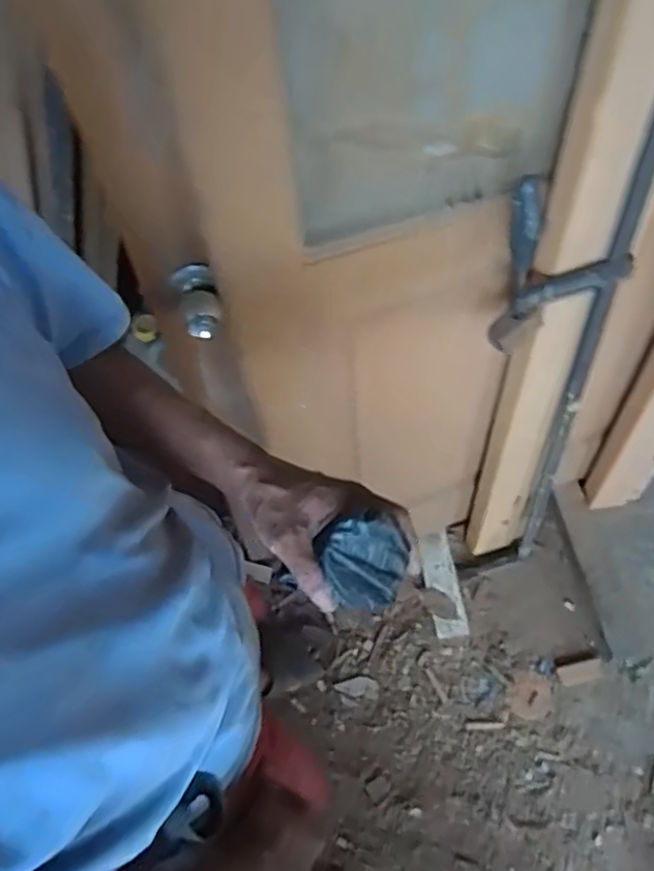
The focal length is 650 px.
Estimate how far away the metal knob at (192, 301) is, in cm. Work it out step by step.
Edge pixels: (186, 265), (213, 339)
Actual size ≈ 9.3 cm
Size in the image = sqrt((213 - 186)^2 + (339 - 265)^2) = 79 px
Distance = focal length * actual size / size in the image = 650 * 9.3 / 79 = 76.5 cm
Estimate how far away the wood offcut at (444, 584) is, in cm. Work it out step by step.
Edge pixels: (430, 533), (455, 641)
Actual size ≈ 24.5 cm
Size in the image = sqrt((455 - 430)^2 + (641 - 533)^2) = 111 px
Distance = focal length * actual size / size in the image = 650 * 24.5 / 111 = 143.5 cm
